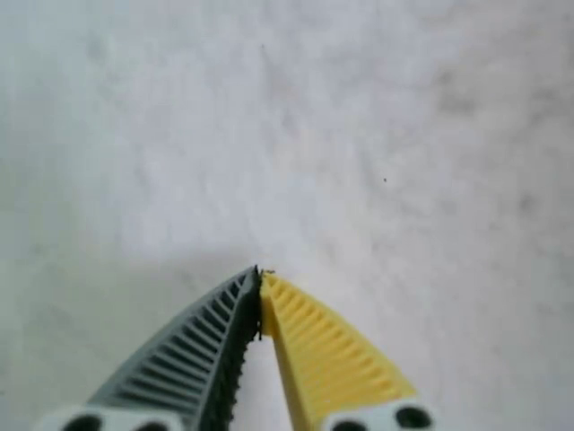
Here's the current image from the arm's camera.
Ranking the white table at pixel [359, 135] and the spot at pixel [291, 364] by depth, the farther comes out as the white table at pixel [359, 135].
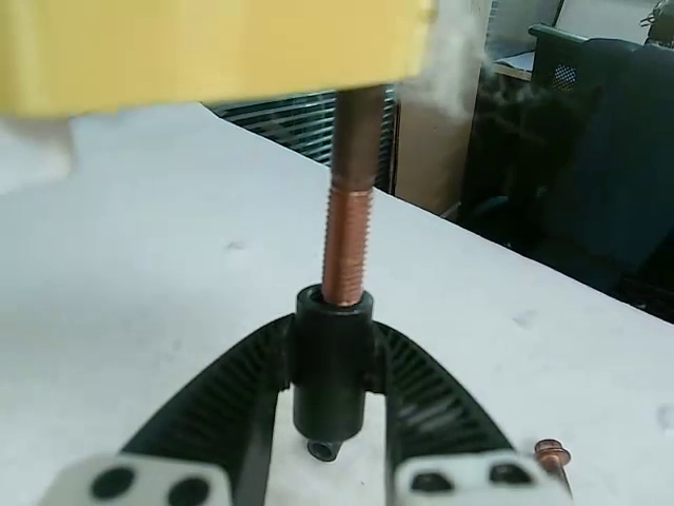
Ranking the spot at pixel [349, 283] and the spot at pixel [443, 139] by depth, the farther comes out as the spot at pixel [443, 139].
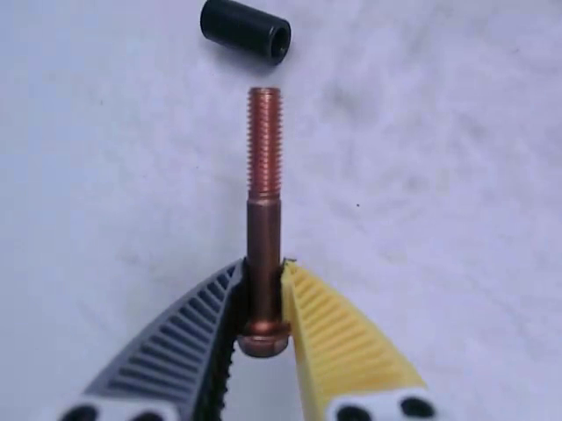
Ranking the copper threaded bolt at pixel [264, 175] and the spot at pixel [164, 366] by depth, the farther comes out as the copper threaded bolt at pixel [264, 175].
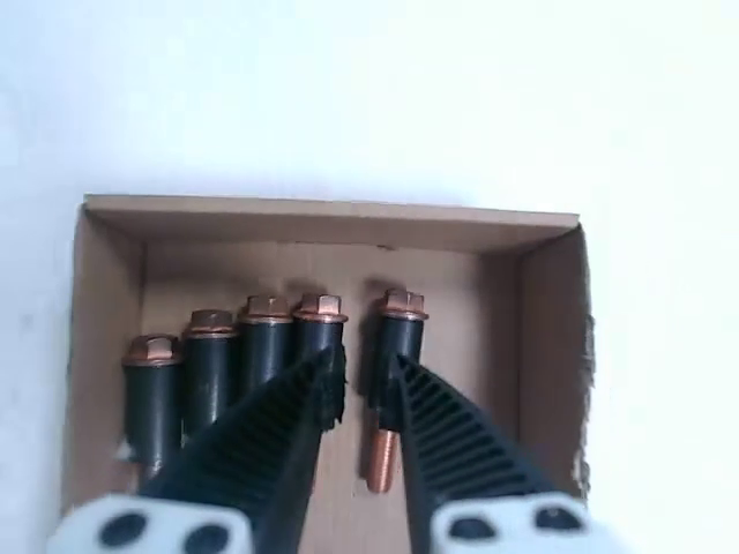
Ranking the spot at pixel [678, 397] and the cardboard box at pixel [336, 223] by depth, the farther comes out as the spot at pixel [678, 397].
